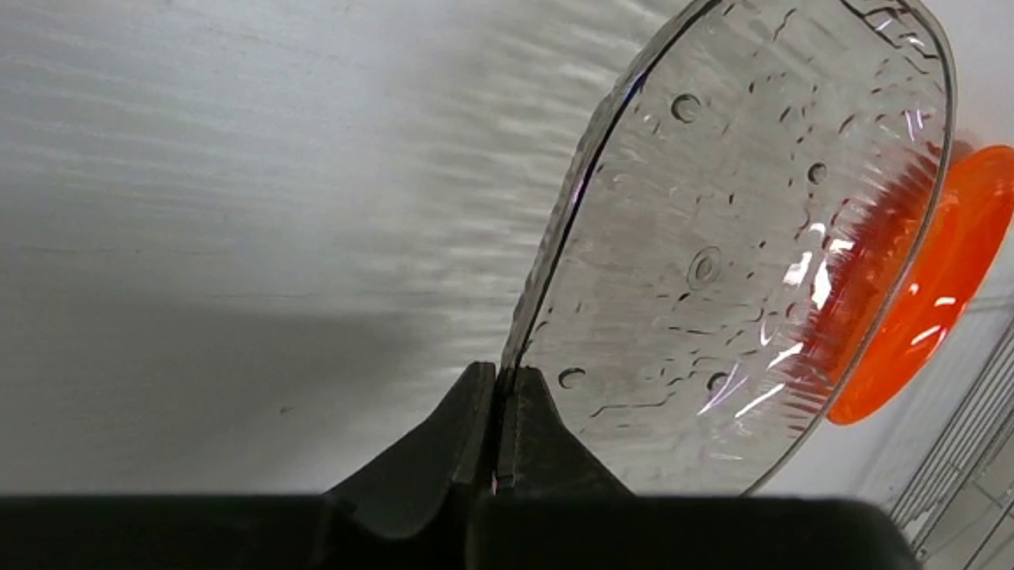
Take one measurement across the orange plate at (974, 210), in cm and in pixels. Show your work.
Actual span ~ 15.0 cm
Edge pixels: (873, 412), (1005, 146)
Apparent span = sqrt((1005 - 873)**2 + (412 - 146)**2) = 297 px
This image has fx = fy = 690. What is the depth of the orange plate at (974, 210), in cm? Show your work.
Depth = focal length * actual span / apparent span = 690 * 15.0 / 297 = 34.8 cm
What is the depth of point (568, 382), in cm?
17.1
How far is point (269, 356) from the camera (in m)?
0.144
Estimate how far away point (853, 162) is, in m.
0.196
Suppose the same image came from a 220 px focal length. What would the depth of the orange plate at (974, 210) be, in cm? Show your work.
Depth = focal length * actual span / apparent span = 220 * 15.0 / 297 = 11.1 cm
